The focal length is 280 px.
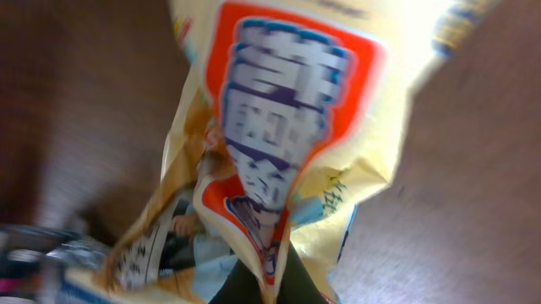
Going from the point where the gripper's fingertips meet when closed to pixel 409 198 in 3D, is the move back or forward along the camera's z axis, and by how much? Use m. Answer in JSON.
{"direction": "forward", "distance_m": 0.061}

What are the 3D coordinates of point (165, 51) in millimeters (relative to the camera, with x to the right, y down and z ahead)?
(-56, -54, 148)

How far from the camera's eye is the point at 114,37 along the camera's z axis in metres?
0.148

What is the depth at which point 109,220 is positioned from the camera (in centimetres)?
16.1

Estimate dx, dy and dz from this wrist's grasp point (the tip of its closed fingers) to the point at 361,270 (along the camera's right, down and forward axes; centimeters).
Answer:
(5.6, 3.6, 6.7)

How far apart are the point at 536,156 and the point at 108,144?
0.241 metres

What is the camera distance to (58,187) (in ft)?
0.524

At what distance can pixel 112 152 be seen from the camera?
15.6cm

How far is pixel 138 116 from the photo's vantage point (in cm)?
15.3

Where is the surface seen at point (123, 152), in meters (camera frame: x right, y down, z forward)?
(-0.083, 0.001, 0.156)

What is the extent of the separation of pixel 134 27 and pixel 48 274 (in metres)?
0.151

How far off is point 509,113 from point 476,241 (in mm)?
75

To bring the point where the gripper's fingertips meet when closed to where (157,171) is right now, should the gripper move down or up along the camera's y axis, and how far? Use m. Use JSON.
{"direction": "up", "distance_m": 0.023}

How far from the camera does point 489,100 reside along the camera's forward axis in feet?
0.485

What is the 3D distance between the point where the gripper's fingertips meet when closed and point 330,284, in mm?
90

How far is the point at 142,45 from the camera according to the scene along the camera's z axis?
14.8 centimetres

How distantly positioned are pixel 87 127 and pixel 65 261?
0.079 meters

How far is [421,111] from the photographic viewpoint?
5.89 inches

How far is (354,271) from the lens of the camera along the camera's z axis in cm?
16.2

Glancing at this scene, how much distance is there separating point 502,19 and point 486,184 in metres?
0.089

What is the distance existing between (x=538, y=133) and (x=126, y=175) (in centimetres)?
23.2

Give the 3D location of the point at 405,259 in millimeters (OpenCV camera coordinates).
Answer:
(81, 64, 161)
